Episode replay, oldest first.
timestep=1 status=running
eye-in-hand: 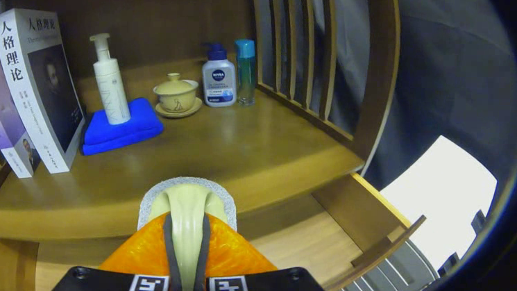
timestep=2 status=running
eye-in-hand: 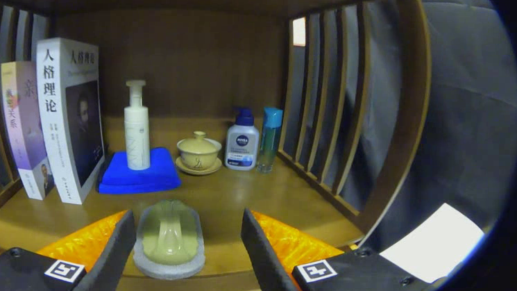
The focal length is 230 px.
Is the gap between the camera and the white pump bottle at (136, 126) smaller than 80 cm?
Yep.
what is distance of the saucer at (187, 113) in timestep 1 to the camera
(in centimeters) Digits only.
37.5
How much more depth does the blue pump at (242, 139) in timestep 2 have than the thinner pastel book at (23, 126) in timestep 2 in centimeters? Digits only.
25.4
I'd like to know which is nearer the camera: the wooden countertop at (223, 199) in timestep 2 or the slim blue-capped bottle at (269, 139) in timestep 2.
wooden countertop
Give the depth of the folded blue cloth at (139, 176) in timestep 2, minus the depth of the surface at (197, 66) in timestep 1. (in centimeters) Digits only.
-12.4
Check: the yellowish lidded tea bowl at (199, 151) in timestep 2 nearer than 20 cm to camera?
Nope.
